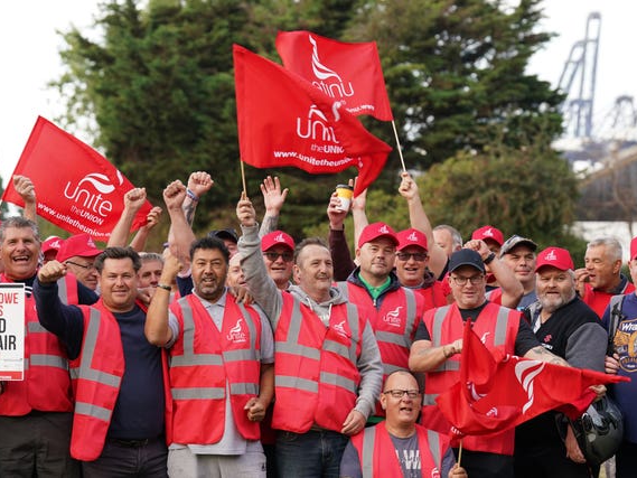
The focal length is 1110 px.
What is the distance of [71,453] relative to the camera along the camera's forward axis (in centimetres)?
786

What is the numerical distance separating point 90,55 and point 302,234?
37.0 ft

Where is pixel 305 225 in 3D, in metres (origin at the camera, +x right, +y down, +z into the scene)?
(-0.43, -0.43, 35.84)

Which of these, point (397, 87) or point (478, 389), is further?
point (397, 87)

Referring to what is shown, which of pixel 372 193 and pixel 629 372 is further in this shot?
pixel 372 193

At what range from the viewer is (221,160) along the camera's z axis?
3753 centimetres

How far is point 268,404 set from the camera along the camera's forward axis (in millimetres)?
8226

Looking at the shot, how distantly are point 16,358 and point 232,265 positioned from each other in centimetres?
188

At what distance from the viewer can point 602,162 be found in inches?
2193

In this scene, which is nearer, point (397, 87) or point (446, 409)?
point (446, 409)

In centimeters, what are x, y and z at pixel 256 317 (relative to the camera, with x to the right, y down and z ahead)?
(-46, 59, 830)

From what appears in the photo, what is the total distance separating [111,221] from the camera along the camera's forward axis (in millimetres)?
11288

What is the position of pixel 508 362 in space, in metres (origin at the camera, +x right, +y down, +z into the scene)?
(1.39, 0.90, 8.12)

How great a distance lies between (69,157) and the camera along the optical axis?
37.3 feet

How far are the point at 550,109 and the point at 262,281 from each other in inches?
1393

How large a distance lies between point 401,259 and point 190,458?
2.68 meters

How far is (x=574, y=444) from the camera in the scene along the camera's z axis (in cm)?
837

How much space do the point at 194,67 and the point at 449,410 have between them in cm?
3132

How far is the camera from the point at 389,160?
3691 centimetres

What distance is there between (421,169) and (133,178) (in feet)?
32.6

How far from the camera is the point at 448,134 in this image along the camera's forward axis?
1484 inches
